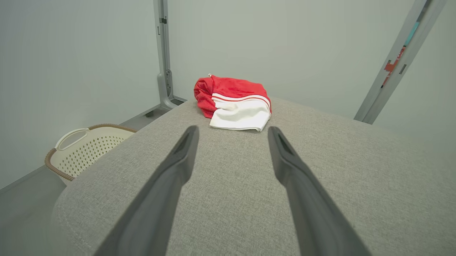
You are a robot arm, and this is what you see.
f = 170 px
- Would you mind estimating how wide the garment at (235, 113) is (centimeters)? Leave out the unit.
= 16.9
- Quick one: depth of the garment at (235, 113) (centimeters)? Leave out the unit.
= 33.8
